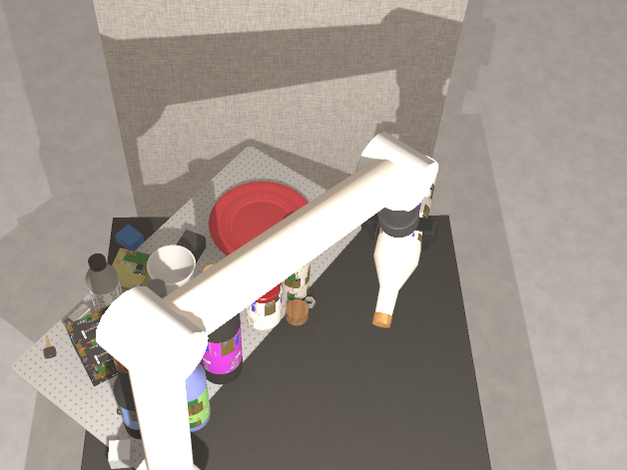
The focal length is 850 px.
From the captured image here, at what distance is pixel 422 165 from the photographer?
1159 mm

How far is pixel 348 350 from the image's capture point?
1.571 metres

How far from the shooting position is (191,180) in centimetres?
202.4

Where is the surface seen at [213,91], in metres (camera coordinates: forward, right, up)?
(1.795, -0.211, 0.302)

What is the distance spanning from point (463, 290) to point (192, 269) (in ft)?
4.564

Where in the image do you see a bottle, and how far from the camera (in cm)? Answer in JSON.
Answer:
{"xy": [102, 281], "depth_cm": 148.3}

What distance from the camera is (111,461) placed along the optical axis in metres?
1.393

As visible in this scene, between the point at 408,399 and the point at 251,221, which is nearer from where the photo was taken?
the point at 408,399

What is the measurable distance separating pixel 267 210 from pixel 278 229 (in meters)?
0.724

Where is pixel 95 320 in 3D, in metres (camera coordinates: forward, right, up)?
(1.510, -0.386, -0.152)

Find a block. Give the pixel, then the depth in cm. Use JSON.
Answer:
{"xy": [129, 237], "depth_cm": 167.0}

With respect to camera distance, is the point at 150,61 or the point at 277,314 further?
the point at 150,61

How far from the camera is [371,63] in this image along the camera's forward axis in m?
1.750

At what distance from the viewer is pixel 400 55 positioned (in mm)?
1735

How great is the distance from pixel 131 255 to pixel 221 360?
323 millimetres

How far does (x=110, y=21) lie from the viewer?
1.636m

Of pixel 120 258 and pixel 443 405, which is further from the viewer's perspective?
pixel 120 258

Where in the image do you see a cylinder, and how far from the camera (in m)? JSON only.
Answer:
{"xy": [297, 312], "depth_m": 1.583}

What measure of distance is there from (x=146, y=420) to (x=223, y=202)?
2.626 ft

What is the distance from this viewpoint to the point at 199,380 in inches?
53.47
